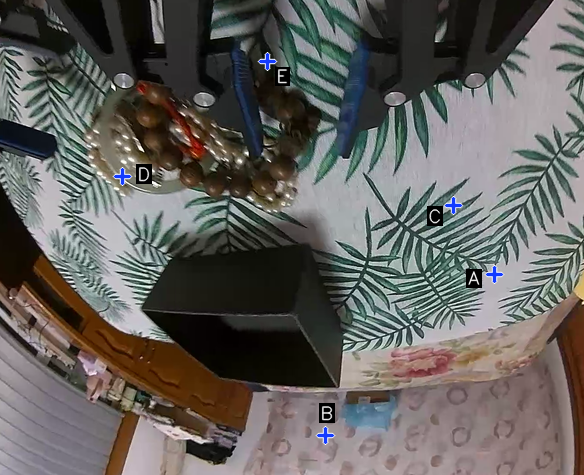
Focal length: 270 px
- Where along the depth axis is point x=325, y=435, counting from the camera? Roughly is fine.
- 159 cm
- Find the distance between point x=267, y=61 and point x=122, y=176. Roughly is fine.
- 10 cm
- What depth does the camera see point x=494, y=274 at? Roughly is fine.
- 17 cm
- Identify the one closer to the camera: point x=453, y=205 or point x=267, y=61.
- point x=267, y=61
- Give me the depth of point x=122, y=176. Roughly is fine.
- 13 cm
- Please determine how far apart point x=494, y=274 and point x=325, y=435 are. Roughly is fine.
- 201 cm
